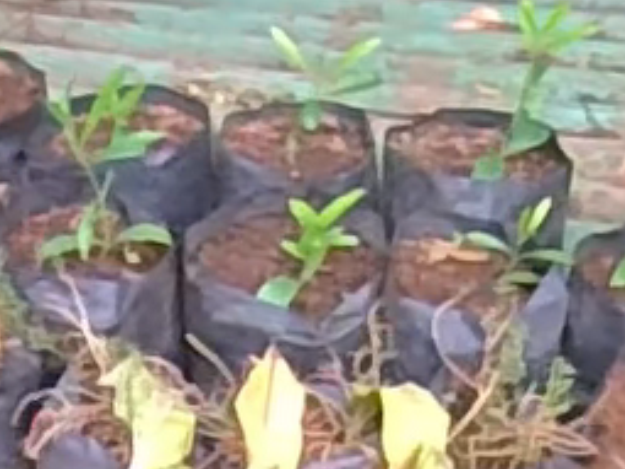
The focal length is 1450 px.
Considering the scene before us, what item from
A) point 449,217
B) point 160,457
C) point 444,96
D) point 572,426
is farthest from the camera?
point 444,96

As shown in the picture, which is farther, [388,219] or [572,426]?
[388,219]

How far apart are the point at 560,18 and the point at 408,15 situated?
182mm

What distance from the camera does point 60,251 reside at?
41.70 inches

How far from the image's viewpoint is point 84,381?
1022mm

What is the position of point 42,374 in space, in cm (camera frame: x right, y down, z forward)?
(-19.6, 10.2, 104.7)

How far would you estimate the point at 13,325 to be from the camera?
104.2 cm

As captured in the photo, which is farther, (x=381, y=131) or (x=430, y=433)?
(x=381, y=131)

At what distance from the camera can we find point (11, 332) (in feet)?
3.406

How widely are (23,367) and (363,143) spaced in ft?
1.203

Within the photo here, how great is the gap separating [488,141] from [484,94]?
341 millimetres

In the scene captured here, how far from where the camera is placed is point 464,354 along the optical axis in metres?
1.050

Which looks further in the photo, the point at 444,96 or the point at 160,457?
the point at 444,96

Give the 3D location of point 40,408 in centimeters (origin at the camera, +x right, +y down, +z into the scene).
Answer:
(-18.8, 12.0, 99.6)

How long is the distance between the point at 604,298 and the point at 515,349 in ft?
0.304

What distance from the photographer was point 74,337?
105.8 centimetres

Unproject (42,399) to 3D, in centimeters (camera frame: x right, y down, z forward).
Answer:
(-18.8, 11.4, 100.4)

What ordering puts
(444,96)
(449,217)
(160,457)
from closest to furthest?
1. (160,457)
2. (449,217)
3. (444,96)

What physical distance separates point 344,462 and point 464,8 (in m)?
0.978

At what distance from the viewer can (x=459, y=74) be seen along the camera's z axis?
1644 mm

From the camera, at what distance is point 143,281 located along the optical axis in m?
1.101

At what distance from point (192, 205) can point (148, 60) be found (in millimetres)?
480

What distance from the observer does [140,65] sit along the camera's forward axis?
160.7 centimetres
